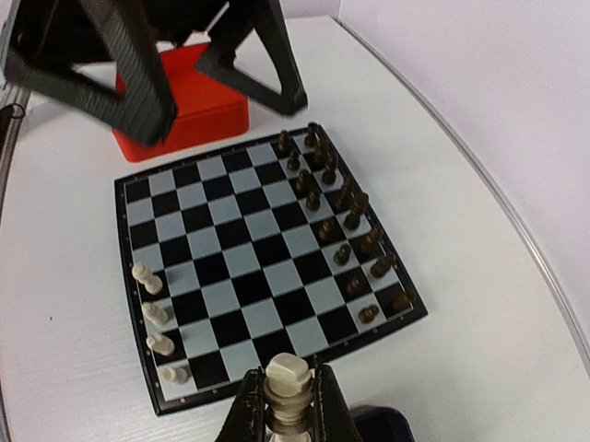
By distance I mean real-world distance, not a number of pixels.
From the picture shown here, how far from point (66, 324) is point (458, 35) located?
67.4 centimetres

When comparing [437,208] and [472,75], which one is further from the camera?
[472,75]

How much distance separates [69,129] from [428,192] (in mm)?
562

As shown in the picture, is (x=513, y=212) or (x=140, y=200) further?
(x=513, y=212)

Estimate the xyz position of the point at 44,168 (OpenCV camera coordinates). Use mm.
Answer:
(-374, -81, 383)

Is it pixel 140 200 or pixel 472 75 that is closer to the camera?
pixel 140 200

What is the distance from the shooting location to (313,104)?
46.8cm

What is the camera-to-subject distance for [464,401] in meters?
0.262

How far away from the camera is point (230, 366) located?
26.3 centimetres

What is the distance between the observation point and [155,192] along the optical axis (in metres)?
0.351

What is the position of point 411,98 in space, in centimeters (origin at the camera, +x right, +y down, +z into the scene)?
(21.5, -21.6, 49.7)

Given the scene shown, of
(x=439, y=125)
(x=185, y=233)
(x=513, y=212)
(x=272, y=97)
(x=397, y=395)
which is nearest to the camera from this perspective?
(x=272, y=97)

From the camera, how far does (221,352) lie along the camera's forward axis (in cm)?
26.9

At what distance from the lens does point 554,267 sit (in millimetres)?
357

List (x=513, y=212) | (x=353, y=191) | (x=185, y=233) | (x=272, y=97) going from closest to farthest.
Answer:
(x=272, y=97) < (x=185, y=233) < (x=353, y=191) < (x=513, y=212)

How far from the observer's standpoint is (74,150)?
1.319ft

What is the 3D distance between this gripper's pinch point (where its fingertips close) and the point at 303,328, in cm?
19.8

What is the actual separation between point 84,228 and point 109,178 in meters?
0.080

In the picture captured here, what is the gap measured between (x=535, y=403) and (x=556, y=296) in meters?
0.162

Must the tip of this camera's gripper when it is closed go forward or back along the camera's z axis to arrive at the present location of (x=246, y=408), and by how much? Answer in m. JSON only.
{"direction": "back", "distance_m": 0.023}

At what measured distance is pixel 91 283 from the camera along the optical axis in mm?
306

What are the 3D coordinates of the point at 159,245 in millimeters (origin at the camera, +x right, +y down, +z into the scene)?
(-138, 26, 319)

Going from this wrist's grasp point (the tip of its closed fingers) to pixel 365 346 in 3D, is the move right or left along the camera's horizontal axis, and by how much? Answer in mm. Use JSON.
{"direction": "right", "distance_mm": 77}

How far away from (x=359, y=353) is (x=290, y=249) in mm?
127

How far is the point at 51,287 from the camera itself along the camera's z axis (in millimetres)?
297

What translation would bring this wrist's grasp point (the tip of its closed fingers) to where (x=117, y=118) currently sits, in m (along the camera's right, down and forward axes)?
(-0.048, -0.082, -0.015)

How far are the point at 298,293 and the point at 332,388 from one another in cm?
22.5
